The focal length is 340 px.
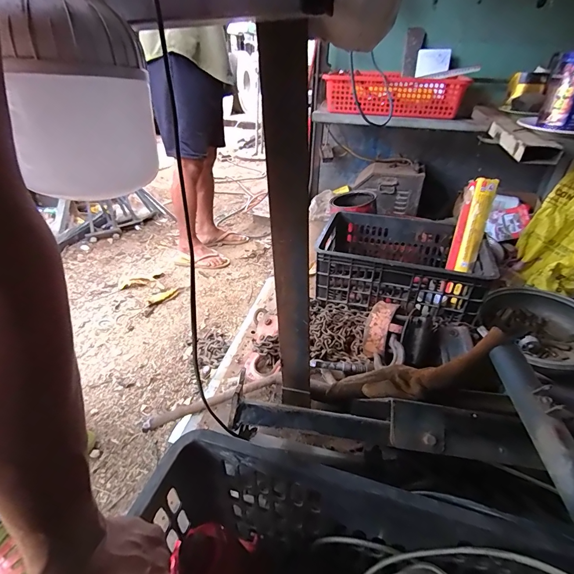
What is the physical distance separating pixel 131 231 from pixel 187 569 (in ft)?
5.905

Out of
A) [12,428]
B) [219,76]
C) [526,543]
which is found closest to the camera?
[12,428]

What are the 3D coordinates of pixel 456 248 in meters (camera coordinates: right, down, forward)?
(0.494, -0.113, 0.994)

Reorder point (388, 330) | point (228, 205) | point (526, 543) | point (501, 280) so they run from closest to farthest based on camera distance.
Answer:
point (526, 543)
point (388, 330)
point (501, 280)
point (228, 205)

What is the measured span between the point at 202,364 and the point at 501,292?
35.53 inches

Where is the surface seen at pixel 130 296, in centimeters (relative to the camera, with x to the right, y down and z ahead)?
(-61.8, 3.9, 135.3)

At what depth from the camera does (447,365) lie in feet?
1.751

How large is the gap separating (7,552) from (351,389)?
0.677 metres

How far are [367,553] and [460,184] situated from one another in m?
1.565

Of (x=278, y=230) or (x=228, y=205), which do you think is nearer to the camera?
(x=278, y=230)

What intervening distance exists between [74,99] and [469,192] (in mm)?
969

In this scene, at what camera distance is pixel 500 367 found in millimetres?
484

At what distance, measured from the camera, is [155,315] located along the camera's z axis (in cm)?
125.9

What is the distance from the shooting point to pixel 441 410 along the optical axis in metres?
0.463

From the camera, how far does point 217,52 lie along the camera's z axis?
1145 millimetres

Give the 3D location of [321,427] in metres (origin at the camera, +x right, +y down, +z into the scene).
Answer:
(0.043, 0.177, 0.431)

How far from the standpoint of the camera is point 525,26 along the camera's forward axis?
47.02 inches

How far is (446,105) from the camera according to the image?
108.1 centimetres

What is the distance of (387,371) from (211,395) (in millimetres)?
414

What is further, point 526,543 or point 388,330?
point 388,330

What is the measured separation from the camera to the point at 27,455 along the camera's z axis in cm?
19.8

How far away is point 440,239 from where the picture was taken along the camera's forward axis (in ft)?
3.498

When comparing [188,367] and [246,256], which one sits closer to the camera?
[188,367]
